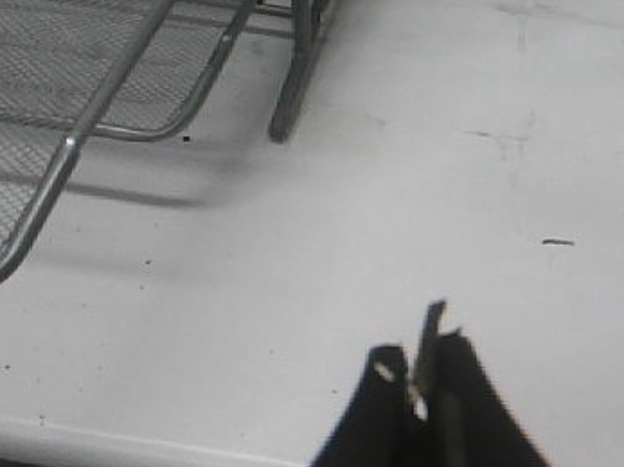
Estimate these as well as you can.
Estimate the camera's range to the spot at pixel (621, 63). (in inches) 19.8 inches from the camera.
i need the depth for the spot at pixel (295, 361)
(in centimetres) Around 38.1 centimetres.
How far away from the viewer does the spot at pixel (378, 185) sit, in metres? Roughly 0.447 metres.
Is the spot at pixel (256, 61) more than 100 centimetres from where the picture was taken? No
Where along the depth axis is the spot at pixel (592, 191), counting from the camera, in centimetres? Roughly 43.7 centimetres from the viewpoint.
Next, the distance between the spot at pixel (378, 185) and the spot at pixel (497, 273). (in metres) Somewhere around 0.079 metres.
